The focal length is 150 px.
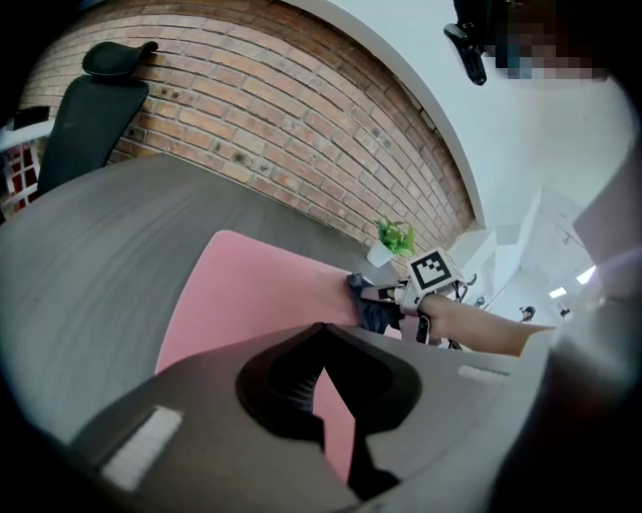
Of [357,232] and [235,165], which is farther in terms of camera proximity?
[357,232]

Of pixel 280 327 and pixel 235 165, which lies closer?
pixel 280 327

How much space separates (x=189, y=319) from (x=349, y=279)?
29.2 centimetres

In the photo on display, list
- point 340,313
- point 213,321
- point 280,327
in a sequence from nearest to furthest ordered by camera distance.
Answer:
point 213,321, point 280,327, point 340,313

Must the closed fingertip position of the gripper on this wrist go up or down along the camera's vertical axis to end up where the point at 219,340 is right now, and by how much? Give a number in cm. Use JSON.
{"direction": "down", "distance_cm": 4.0}

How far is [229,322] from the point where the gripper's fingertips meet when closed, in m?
0.128

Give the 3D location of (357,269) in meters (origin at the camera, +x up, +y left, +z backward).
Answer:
(-0.056, -0.117, -0.496)

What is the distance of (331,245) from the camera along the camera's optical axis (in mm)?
522

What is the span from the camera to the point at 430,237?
0.918m

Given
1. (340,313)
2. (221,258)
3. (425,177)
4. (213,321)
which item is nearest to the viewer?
(213,321)

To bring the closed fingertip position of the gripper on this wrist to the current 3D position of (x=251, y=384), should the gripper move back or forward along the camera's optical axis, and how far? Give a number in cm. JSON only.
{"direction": "back", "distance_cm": 7.2}

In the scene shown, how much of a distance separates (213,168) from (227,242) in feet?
1.340

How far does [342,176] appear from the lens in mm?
569

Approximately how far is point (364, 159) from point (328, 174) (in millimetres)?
163

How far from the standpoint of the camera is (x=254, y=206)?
418 mm

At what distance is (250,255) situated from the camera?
258mm

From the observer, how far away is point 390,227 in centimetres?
59.1

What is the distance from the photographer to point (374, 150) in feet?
1.731

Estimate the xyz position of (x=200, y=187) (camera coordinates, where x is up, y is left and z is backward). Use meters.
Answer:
(0.174, 0.330, -0.322)

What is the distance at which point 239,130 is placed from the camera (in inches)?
15.25

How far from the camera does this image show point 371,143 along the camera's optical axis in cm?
50.8

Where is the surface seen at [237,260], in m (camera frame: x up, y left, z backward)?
(-0.013, 0.143, -0.232)

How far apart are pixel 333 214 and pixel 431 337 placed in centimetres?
57.5

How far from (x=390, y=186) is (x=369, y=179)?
0.121m

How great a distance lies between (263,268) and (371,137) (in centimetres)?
61.2

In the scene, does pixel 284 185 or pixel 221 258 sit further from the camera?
pixel 284 185

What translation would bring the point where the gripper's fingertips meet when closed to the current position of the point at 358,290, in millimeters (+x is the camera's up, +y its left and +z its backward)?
(-30, -71, -213)
